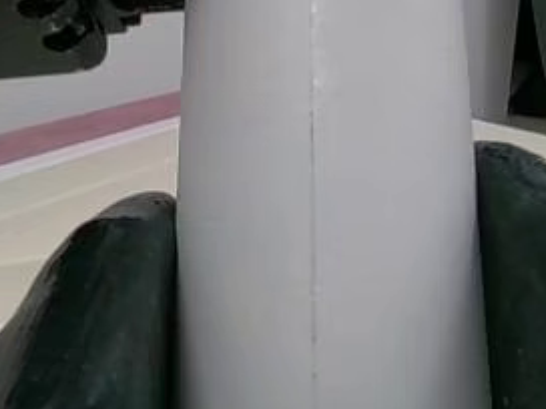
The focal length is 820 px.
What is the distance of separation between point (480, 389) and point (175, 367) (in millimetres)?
30

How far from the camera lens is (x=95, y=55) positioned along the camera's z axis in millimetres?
133

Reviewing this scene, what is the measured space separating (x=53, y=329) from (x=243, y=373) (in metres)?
0.019

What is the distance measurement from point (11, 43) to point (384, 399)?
0.072m

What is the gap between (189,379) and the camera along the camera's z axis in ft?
0.260

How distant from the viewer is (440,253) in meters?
0.080

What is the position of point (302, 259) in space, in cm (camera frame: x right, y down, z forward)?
(0.3, 0.5, 7.7)

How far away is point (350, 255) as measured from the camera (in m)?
0.077

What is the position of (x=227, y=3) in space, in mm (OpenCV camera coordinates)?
(-5, -22, 87)

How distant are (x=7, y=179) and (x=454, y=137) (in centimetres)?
40.1

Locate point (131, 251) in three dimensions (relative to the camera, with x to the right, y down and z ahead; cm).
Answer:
(-1.3, 0.4, 7.6)

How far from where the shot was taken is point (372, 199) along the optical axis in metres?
0.078

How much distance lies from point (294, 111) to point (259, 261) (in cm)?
1.5

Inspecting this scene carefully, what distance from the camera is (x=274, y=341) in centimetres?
7.6

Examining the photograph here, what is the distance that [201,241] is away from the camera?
0.081 metres

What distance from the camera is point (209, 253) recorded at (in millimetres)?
80

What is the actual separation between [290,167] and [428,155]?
1.4 cm

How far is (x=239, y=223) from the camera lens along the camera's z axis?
0.259ft
